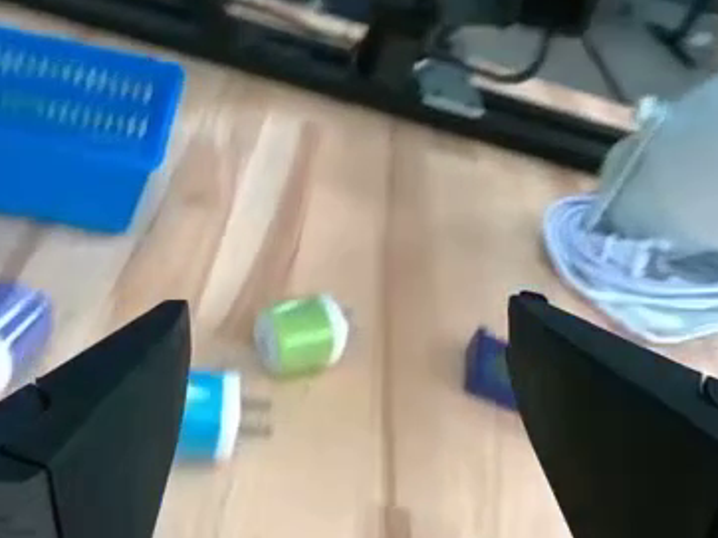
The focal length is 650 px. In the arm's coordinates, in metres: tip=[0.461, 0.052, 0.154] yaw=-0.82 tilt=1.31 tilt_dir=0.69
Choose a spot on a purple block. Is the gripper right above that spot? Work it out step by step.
Purple block: at (488, 384)
Where the gripper would land: below the picture
Offset right in the picture ≈ 0.116 m
Offset up in the picture ≈ 0.136 m
Picture right, in the arm's axes = (cos(yaw), sin(yaw)) = (cos(-0.82), sin(-0.82)) = (0.682, -0.731)
Picture up, in the arm's axes = (-sin(yaw), cos(yaw)) = (0.731, 0.682)
Move = offset right × picture right + offset up × picture up = 0.116 × (0.682, -0.731) + 0.136 × (0.731, 0.682) = (0.179, 0.008) m
New position = tip + move = (0.461, 0.052) + (0.179, 0.008) = (0.640, 0.060) m
Distance to move = √(0.179² + 0.008²) = 0.179 m
Lined up (within 0.02 m)? 0.179 ≥ 0.02, so no
